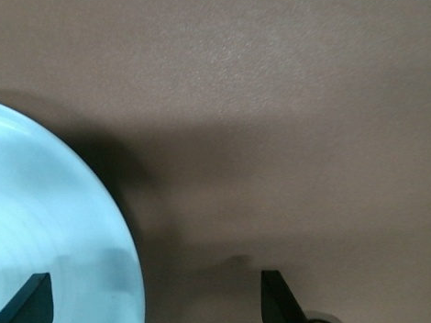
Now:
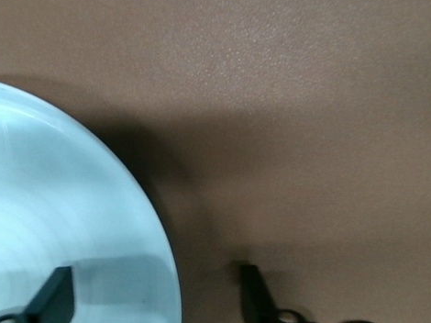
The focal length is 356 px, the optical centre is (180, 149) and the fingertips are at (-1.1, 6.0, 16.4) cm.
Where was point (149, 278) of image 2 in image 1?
[119, 275]
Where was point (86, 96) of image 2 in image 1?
[62, 110]
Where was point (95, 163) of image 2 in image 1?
[70, 171]
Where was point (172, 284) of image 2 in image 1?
[138, 279]
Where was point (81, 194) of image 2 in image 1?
[57, 198]
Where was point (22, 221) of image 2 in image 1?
[1, 223]
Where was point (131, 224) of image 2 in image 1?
[102, 226]
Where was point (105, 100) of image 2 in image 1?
[79, 113]
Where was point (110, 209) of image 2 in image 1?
[83, 212]
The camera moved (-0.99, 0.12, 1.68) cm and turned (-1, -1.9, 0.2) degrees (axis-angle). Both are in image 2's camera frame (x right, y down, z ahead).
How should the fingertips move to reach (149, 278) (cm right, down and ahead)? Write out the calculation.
Same point in image 1: (119, 275)
Lens distortion: small
Without the rotation = (119, 275) rotated by (1, 1.9, -0.2) degrees = (132, 268)
Parallax in x = 132 − 149 = -17 px
Pixels from centre = 132 − 180 = -48 px
Depth = (focal length × move right − pixels from centre × move ahead) ÷ parallax = (356 × (-0.99) − (-48) × 1.68) ÷ (-17) = (-352.44 − (-80.64)) ÷ (-17) = -271.8 ÷ (-17) = 16.0 cm
Right of the camera = (x − centre x) × depth ÷ focal length = (149 − 180) × 16.0 ÷ 356 = -1.4 cm
Down from the camera = (y − centre y) × depth ÷ focal length = (278 − 149) × 16.0 ÷ 356 = 5.8 cm
Offset = (right, down, depth) − fingertips = (-1.4, 5.8, 16.0) − (-1.1, 6.0, 16.4) = (-0.3, -0.2, -0.4) cm
Would the fingertips close on that exact spot? yes
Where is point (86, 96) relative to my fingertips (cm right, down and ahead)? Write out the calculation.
Same point in image 1: (62, 110)
Lens distortion: small, but the shift is too small to rely on once the turn is undone
Depth by eye ≈ 14.6 cm
Right of the camera = (x − centre x) × depth ÷ focal length = (86 − 180) × 14.6 ÷ 356 = -3.9 cm
Down from the camera = (y − centre y) × depth ÷ focal length = (96 − 149) × 14.6 ÷ 356 = -2.2 cm
Offset = (right, down, depth) − fingertips = (-3.9, -2.2, 14.6) − (-1.1, 6.0, 16.4) = (-2.8, -8.2, -1.8) cm
Would the fingertips close on that exact spot? no
